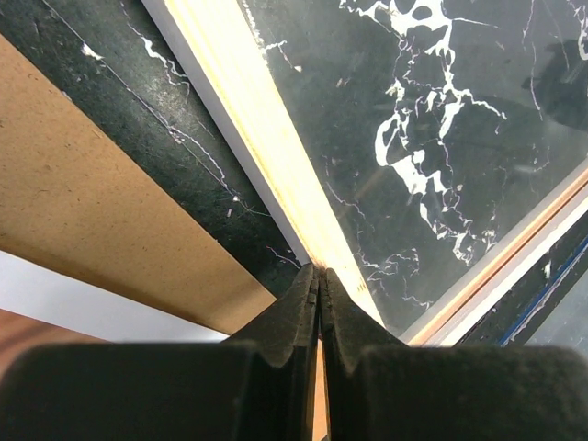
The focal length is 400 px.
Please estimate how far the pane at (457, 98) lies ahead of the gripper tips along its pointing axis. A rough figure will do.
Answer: Something like 76 mm.
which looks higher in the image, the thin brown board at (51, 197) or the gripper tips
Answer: In the image, the thin brown board at (51, 197) appears higher than the gripper tips.
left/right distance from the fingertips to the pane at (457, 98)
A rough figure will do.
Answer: Around 62 mm right.
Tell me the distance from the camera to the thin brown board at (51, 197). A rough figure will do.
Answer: I'd estimate 101 mm.
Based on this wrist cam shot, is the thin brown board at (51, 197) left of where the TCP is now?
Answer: yes
